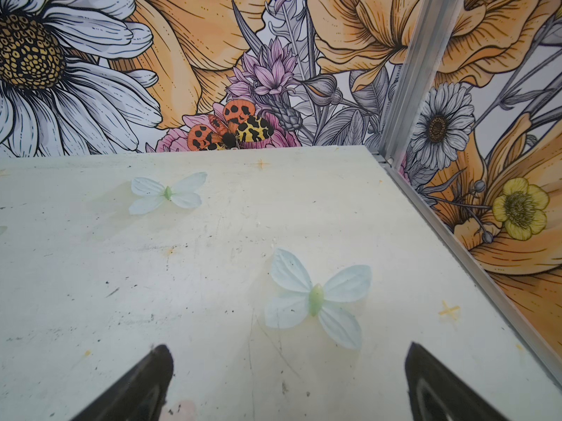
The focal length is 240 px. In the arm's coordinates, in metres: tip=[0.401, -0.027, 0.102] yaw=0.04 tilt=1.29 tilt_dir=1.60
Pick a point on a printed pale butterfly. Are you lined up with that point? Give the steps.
Printed pale butterfly: at (316, 299)
Spot straight below the gripper: (281, 411)
Error right in the image ≈ 0.031 m
Error up in the image ≈ 0.079 m
Image right, in the arm's axes = (cos(yaw), sin(yaw)) = (cos(0.04), sin(0.04)) = (0.999, 0.040)
Image up, in the arm's axes = (-sin(yaw), cos(yaw)) = (-0.040, 0.999)
Move = error right × image right + error up × image up = 0.031 × (0.999, 0.040) + 0.079 × (-0.040, 0.999) = (0.028, 0.080) m
Goal = tip + move = (0.401, -0.027) + (0.028, 0.080) = (0.429, 0.053) m
Length of the move = √(0.028² + 0.080²) = 0.085 m
Lined up (within 0.02 m)? 0.085 ≥ 0.02, so no
